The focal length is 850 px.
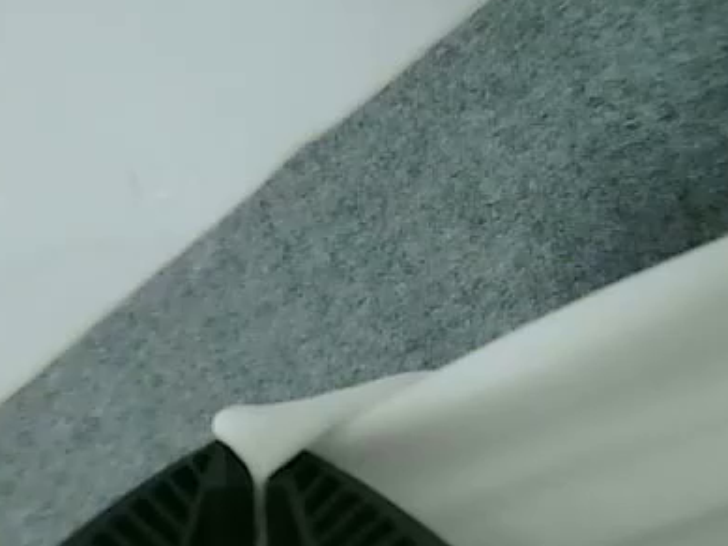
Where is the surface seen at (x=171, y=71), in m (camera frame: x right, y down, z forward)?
(-0.085, -0.089, 0.373)

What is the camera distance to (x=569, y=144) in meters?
0.331

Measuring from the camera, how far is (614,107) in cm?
32.8

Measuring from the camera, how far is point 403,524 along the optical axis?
10.9 cm

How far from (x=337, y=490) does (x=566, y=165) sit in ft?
0.781

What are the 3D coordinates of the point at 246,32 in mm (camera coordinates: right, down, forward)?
(-51, -103, 366)

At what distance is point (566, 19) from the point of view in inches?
13.37

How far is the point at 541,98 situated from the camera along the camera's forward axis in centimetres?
33.9

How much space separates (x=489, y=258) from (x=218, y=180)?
15.0cm

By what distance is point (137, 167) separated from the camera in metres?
0.402

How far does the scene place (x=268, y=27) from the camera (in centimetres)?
36.6

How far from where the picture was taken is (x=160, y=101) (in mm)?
382

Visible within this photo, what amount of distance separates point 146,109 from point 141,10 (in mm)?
47

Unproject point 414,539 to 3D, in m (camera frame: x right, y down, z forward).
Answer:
(0.006, 0.033, 0.106)

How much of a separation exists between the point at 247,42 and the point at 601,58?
14.4cm

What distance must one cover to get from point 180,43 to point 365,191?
102mm

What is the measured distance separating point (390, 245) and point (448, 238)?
26 millimetres

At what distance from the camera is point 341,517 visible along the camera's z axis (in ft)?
0.369
